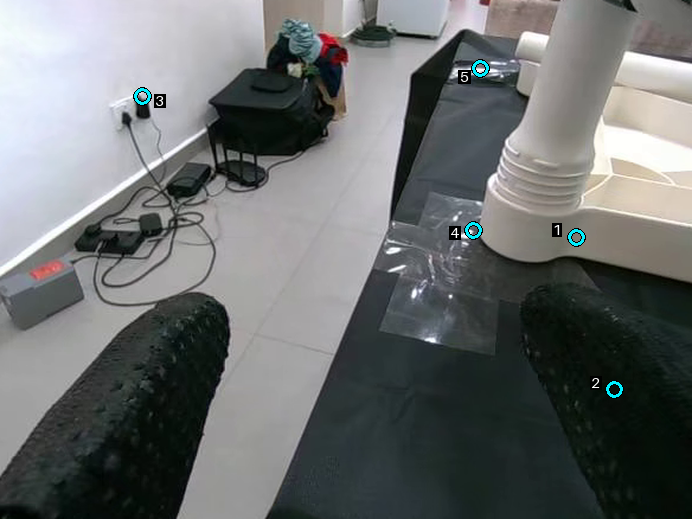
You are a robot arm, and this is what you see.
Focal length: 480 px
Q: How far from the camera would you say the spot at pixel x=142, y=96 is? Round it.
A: The distance from the camera to the spot at pixel x=142, y=96 is 152cm.
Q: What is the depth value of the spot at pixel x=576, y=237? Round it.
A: The spot at pixel x=576, y=237 is at a depth of 28cm.
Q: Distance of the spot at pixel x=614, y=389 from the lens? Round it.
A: From where the picture was taken, the spot at pixel x=614, y=389 is about 7cm away.
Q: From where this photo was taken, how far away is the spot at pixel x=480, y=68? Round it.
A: The photo places the spot at pixel x=480, y=68 at a depth of 66cm.
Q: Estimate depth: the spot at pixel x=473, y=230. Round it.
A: The estimated depth of the spot at pixel x=473, y=230 from the camera is 32cm.
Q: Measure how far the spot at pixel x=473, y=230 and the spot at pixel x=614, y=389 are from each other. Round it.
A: The segment joining the spot at pixel x=473, y=230 and the spot at pixel x=614, y=389 has a length of 26cm.
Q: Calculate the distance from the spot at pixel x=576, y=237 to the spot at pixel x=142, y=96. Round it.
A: The direct distance between the spot at pixel x=576, y=237 and the spot at pixel x=142, y=96 works out to 154cm.
